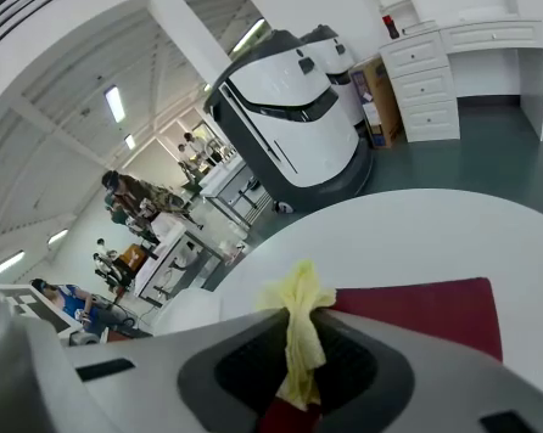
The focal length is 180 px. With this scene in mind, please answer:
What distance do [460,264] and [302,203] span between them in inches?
46.72

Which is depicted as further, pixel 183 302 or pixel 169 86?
pixel 169 86

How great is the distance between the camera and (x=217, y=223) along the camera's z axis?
306.1 centimetres

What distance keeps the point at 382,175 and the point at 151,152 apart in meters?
5.806

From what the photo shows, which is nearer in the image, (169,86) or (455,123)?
(455,123)

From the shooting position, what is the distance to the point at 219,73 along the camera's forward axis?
1.321 m

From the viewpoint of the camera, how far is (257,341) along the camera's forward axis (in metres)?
0.073

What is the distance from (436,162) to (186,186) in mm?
5954

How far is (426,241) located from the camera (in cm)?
13.1

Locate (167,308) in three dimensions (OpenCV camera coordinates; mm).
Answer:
(-133, 112, 206)

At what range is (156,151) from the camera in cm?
486.3

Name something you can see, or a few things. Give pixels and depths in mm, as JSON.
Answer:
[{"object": "yellow cloth", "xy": [303, 329], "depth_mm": 89}]

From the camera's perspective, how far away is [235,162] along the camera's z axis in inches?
68.69

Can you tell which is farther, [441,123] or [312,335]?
[441,123]

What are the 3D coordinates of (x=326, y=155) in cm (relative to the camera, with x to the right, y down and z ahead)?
(29.8, -34.2, 95.1)

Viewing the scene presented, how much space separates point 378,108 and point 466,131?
2.263 feet

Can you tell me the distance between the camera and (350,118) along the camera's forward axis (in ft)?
4.160

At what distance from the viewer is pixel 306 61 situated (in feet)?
2.607
